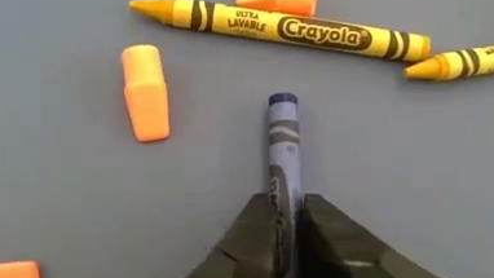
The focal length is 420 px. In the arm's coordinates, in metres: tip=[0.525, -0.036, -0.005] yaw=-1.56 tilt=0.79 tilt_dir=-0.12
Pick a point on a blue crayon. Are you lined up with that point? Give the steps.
Blue crayon: pixel (285, 145)
Spot straight below the gripper: (286, 221)
Offset right in the picture: about -0.003 m
Offset up in the picture: about 0.016 m
Picture right, in the arm's axes = (cos(yaw), sin(yaw)) = (cos(-1.56), sin(-1.56)) = (0.011, -1.000)
Picture up, in the arm's axes = (-sin(yaw), cos(yaw)) = (1.000, 0.011)
Move = offset right * picture right + offset up * picture up = -0.003 * (0.011, -1.000) + 0.016 * (1.000, 0.011) = (0.016, 0.003) m
New position = tip + move = (0.525, -0.036) + (0.016, 0.003) = (0.541, -0.033) m
Distance to move = sqrt(0.016^2 + 0.003^2) = 0.016 m
Lined up (within 0.02 m)? 0.016 < 0.02, so yes
